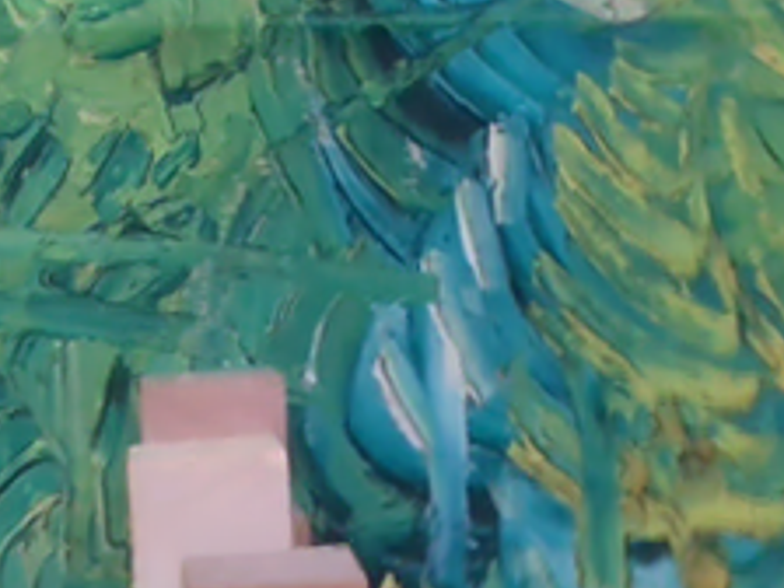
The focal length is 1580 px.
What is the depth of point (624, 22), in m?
0.366
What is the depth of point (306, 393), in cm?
35.4
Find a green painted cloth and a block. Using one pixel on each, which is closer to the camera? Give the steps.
Green painted cloth: at (484, 5), depth: about 36.4 cm
Block: at (211, 488), depth: about 29.1 cm
Depths: 29.1 < 36.4
Closer: block
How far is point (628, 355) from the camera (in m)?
0.362
